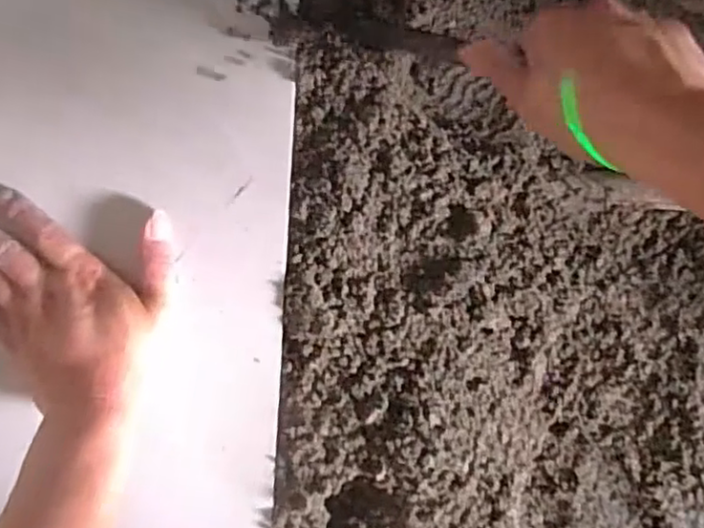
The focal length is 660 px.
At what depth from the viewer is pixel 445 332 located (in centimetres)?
45.2

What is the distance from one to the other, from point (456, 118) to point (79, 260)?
0.275 m

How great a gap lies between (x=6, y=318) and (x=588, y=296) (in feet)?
1.308

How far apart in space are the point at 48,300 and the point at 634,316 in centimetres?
40.6

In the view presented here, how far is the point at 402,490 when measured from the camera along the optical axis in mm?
464

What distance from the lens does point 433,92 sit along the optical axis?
0.471m

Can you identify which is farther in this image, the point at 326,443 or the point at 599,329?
the point at 599,329

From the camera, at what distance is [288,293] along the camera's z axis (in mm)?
438

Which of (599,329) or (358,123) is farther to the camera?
(599,329)

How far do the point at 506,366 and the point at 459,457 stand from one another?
0.240 ft

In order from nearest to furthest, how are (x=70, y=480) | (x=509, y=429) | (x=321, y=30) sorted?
1. (x=70, y=480)
2. (x=321, y=30)
3. (x=509, y=429)

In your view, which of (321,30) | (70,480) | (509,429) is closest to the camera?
(70,480)

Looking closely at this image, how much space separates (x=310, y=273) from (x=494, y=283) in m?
0.126

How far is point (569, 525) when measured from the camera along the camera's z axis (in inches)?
20.15

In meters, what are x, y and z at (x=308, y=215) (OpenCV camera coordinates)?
(-0.029, -0.034, 0.436)

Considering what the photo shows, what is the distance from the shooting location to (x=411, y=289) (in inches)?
17.55

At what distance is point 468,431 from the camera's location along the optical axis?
1.493 ft

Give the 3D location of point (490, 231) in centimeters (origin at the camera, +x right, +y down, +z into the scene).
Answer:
(9.4, -2.4, 45.8)

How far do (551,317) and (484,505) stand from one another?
135 millimetres

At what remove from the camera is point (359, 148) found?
17.07 inches

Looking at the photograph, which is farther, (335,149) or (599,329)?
(599,329)

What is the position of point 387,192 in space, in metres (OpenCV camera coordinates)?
(0.023, -0.050, 0.442)

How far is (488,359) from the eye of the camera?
0.470m
